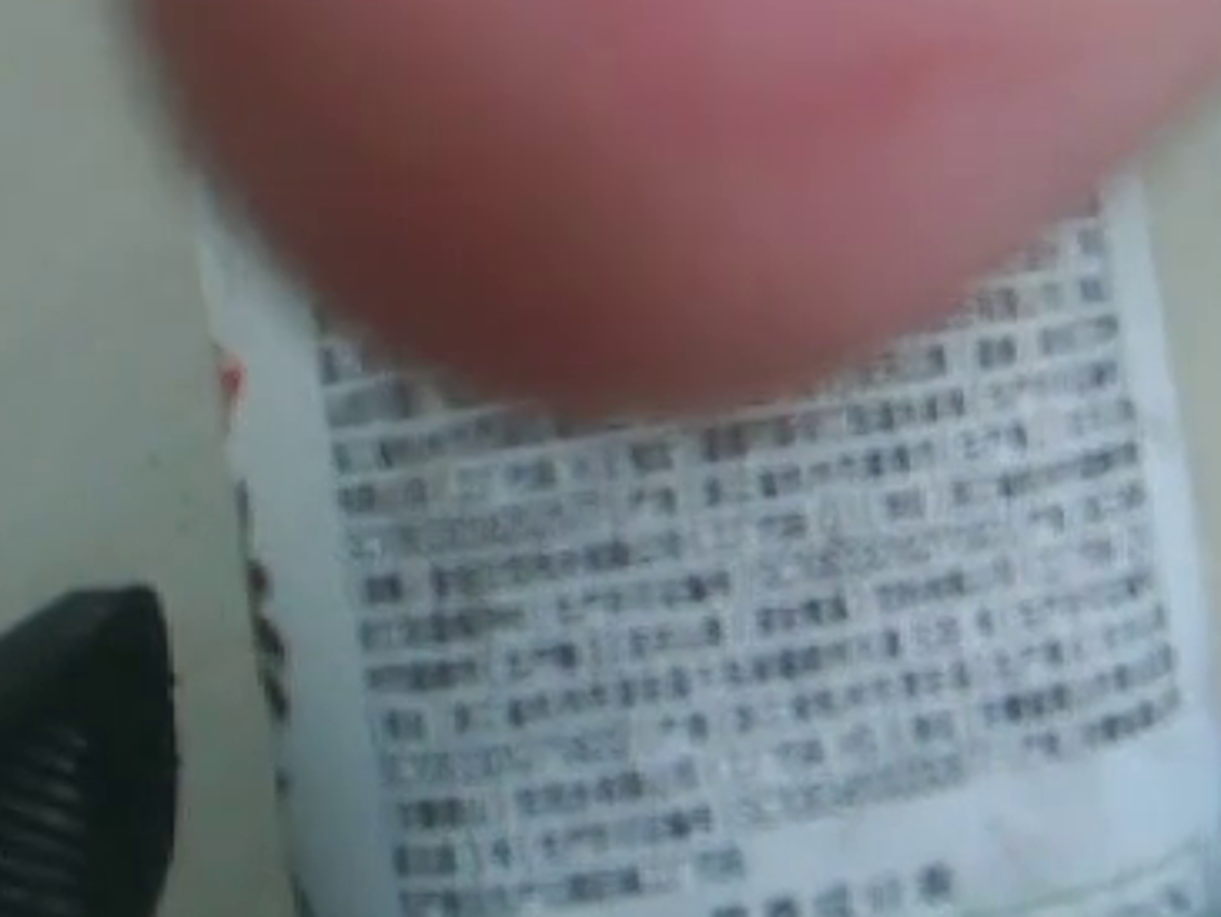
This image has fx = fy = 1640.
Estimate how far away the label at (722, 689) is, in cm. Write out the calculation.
Actual size ≈ 5.6 cm
Endpoints: (274, 710), (1210, 668)
Size in the image = sqrt((1210 - 274)^2 + (710 - 668)^2) = 937 px
Distance from the camera = focal length * actual size / size in the image = 1640 * 5.6 / 937 = 9.8 cm
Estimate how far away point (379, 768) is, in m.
0.092
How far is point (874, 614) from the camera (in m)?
0.092
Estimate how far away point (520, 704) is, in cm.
9.0
